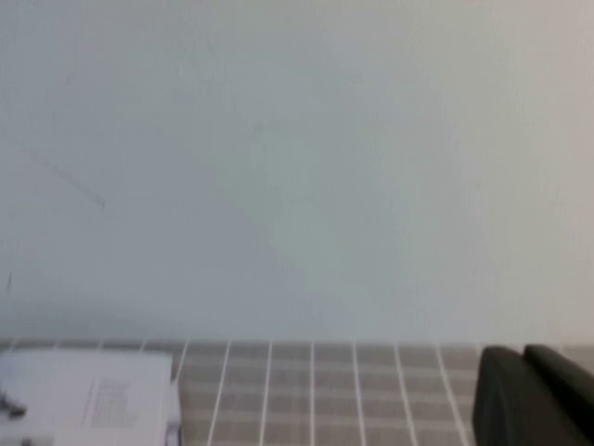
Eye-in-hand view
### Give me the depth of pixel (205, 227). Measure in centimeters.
58.8

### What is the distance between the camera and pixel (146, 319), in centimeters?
65.1

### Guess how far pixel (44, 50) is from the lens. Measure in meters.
0.496

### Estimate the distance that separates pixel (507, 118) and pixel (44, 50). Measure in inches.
16.7

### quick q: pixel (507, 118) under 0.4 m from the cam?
nope

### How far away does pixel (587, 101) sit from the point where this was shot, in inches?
21.0

